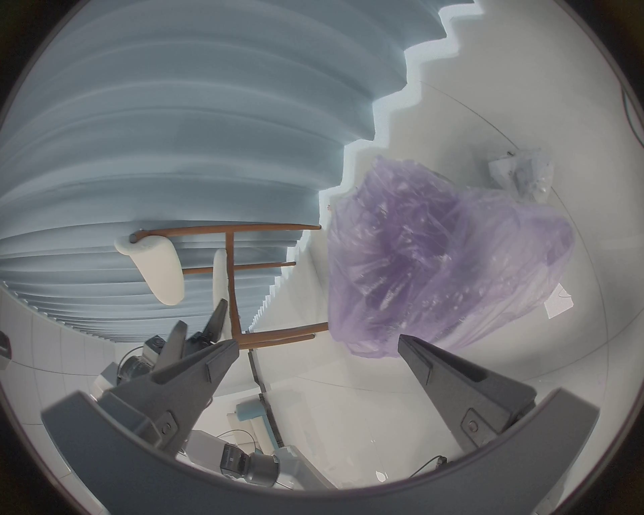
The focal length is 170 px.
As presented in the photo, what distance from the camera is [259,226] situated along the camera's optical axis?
1.909ft

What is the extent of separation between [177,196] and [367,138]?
0.610 metres

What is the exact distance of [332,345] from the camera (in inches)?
29.48

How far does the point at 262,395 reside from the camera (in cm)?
268.7

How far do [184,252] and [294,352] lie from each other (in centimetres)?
94.9

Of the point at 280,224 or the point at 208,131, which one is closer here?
the point at 208,131

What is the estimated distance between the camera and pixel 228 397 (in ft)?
7.544

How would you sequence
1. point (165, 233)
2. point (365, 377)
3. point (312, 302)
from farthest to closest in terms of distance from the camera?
point (312, 302) → point (365, 377) → point (165, 233)

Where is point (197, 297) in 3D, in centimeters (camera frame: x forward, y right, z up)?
(111.6, -91.7, -30.2)

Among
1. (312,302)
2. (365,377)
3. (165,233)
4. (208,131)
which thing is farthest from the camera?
(312,302)

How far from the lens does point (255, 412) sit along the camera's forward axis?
2.303 m

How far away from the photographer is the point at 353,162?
564mm

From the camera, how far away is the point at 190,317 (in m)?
1.444

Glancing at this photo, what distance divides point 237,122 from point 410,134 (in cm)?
45.7

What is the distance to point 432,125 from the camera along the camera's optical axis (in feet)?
1.031

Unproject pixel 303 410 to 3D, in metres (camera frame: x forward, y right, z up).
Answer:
(1.106, -0.136, -1.225)

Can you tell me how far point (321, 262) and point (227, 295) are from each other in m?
0.456

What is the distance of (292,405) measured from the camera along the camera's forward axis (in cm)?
133.2

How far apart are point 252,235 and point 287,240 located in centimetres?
19.4

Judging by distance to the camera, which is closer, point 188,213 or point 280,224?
point 188,213

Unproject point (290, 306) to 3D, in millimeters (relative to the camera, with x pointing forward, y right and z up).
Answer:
(1141, -205, -333)

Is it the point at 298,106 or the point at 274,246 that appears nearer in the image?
the point at 298,106

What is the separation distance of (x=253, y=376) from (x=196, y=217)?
3.595 meters
